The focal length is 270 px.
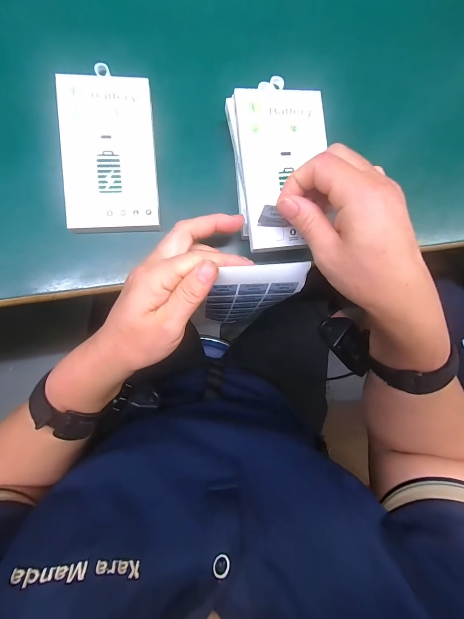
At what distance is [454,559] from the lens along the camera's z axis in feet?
0.61

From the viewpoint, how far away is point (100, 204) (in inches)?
9.21

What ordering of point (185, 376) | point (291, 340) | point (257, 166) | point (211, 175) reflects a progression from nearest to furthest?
point (257, 166) < point (211, 175) < point (185, 376) < point (291, 340)

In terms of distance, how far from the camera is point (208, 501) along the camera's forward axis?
20.8 centimetres

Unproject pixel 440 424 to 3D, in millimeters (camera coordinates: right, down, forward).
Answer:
(187, 103, 240)

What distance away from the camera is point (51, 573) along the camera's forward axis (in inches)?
6.34

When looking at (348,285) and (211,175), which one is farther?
(211,175)

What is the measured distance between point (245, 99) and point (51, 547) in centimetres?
35.4

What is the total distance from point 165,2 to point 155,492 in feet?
1.50

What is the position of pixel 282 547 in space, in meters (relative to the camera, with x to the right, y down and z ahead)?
(0.035, 0.165, 0.184)

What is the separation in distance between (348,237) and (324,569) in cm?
21.7

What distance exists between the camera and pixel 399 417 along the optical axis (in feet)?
0.83

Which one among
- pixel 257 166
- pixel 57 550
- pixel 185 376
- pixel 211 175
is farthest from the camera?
pixel 185 376

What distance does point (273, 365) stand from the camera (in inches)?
18.46

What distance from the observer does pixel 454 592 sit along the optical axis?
0.564ft

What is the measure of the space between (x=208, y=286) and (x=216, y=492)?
0.539 feet

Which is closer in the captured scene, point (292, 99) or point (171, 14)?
point (292, 99)

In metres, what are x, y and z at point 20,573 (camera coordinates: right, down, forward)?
(-0.125, 0.156, 0.157)

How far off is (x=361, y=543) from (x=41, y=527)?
216mm

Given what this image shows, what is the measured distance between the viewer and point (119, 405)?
267 mm

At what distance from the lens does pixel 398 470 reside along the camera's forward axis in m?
0.25

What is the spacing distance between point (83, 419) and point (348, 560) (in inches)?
8.94

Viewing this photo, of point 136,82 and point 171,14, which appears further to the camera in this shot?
point 171,14
